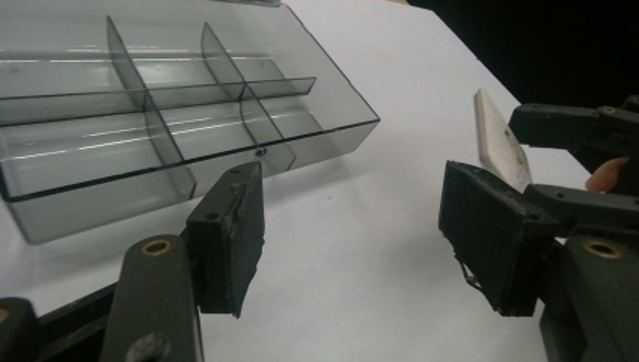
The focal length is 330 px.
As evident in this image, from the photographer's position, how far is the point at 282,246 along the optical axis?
0.590 ft

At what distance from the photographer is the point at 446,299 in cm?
20.9

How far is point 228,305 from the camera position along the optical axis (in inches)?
2.96

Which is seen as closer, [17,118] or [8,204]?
[8,204]

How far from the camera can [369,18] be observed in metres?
0.428

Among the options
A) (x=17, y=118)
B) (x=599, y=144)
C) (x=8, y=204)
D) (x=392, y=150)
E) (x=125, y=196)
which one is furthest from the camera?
(x=392, y=150)

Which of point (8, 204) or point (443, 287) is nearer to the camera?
point (8, 204)

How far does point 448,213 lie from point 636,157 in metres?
0.155

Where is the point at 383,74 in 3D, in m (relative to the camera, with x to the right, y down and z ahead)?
(0.069, -0.115, 0.354)

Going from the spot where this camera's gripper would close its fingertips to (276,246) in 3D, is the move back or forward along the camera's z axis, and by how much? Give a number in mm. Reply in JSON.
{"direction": "forward", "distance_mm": 67}

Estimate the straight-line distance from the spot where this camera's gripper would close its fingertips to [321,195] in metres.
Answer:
0.103

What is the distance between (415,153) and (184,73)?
0.646 feet

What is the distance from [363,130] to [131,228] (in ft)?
0.455

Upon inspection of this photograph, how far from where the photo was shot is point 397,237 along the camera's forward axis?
0.222 metres

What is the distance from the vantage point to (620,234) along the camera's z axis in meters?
0.129

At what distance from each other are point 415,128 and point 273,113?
0.491 ft

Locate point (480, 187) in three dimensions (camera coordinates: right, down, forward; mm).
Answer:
(40, 2, 82)

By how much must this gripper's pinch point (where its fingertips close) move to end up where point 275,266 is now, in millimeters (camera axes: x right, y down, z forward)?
(-33, 42, 59)

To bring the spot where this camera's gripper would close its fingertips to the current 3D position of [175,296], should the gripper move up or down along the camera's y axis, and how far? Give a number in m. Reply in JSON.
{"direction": "down", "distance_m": 0.018}

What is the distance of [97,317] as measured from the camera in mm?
63

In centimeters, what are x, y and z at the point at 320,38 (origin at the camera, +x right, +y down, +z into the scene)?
(0.1, -14.8, 33.8)

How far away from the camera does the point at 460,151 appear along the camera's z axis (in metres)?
0.331

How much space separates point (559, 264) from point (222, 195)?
0.075 m

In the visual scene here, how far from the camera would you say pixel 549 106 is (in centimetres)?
18.6

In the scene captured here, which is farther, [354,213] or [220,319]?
[354,213]

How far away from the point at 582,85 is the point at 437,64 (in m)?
0.612

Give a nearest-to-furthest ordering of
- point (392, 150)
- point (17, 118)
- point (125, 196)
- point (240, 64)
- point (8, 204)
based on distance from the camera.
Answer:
point (8, 204) → point (125, 196) → point (17, 118) → point (240, 64) → point (392, 150)
